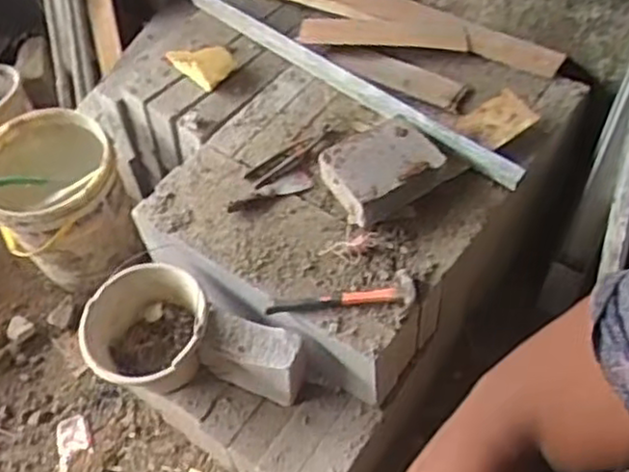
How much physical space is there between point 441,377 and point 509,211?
38.0cm

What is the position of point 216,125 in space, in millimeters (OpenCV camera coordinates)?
(-212, -238, 1590)

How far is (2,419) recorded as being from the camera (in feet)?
5.493

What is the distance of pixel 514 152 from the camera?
1.453 metres

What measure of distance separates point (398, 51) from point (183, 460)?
1011 mm

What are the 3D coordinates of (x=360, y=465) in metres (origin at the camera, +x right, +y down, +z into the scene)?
(0.088, 0.436, 1.380)

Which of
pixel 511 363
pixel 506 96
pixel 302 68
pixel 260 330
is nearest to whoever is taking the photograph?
pixel 511 363

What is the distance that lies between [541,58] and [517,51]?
2.41 inches

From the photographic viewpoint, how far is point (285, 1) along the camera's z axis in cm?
182.4

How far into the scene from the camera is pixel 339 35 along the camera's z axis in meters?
1.666

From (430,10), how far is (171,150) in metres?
0.681

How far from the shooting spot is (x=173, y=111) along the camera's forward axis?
1.608 m

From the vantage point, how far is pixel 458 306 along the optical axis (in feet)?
4.751

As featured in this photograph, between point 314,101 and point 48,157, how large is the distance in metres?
0.655

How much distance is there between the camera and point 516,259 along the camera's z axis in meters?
1.510

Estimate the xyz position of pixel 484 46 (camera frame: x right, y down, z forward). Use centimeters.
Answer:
(37.8, -41.9, 162.7)

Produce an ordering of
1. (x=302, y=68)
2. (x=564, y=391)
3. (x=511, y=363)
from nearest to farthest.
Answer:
(x=564, y=391) → (x=511, y=363) → (x=302, y=68)

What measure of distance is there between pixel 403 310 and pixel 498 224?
29.7cm

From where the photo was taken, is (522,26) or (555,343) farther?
(522,26)

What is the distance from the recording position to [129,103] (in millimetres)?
1689

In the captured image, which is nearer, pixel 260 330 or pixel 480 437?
pixel 480 437

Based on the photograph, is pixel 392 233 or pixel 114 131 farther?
pixel 114 131

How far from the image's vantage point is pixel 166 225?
4.739 ft
